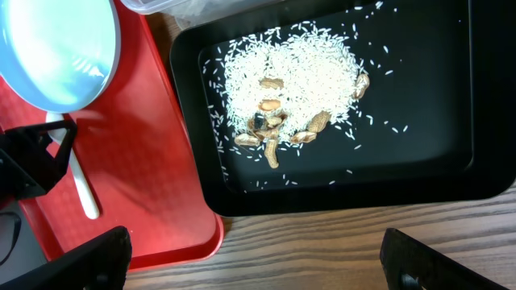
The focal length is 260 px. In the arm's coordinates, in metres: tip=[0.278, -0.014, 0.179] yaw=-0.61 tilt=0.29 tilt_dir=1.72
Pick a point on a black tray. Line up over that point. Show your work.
Black tray: pixel (441, 162)
Spot straight below the gripper: (292, 140)
Error right in the image ≈ 0.141 m
Error up in the image ≈ -0.014 m
Image right, in the arm's axes = (cos(yaw), sin(yaw)) = (cos(-0.61), sin(-0.61)) = (0.820, -0.573)
Image up, in the arm's axes = (-sin(yaw), cos(yaw)) = (0.573, 0.820)
Move = error right × image right + error up × image up = 0.141 × (0.820, -0.573) + (-0.014) × (0.573, 0.820) = (0.108, -0.092) m
Target = tip + move = (0.278, -0.014) + (0.108, -0.092) = (0.386, -0.106) m
Distance to move = √(0.108² + (-0.092)²) = 0.142 m
Already lined up (within 0.02 m)? 0.142 ≥ 0.02, so no
